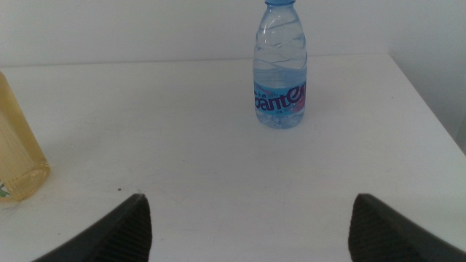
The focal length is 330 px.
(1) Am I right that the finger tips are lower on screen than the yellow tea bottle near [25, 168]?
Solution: yes
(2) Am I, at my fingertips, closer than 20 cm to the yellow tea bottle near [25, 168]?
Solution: no
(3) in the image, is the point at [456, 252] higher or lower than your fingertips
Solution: lower
